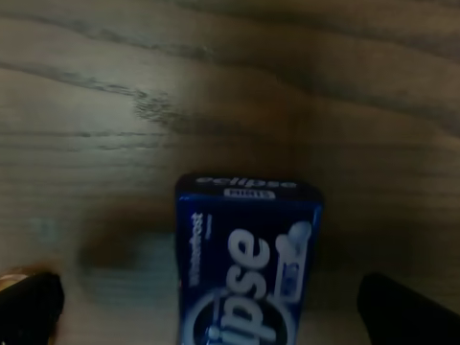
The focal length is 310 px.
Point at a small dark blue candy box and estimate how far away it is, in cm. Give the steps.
Position in the image: (245, 259)
Endpoints: (177, 259), (310, 259)
Size in pixels = 310 - 177 = 133 px
Actual size ≈ 3.5 cm
Distance = focal length × actual size / size in pixels = 310 × 3.5 / 133 = 8.2 cm
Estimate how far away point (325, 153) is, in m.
0.100
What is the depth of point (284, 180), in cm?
10.2
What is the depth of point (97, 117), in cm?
10.1
